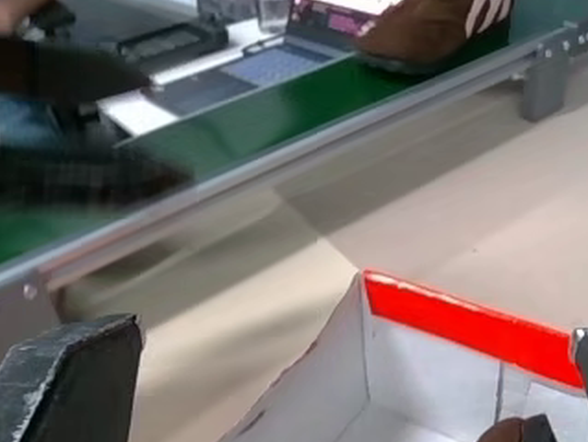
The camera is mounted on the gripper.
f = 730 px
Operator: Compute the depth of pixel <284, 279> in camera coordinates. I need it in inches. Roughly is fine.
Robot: Roughly 19 in.
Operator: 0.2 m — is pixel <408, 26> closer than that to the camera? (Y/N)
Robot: N.
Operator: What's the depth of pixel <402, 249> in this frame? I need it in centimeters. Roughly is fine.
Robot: Around 49 cm.
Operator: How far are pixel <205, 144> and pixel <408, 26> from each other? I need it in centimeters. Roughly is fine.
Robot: Looks like 18 cm.
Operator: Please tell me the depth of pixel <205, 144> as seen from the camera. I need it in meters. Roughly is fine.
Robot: The camera is 0.49 m from pixel <205, 144>.
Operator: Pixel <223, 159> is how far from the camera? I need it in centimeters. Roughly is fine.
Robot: Approximately 47 cm.
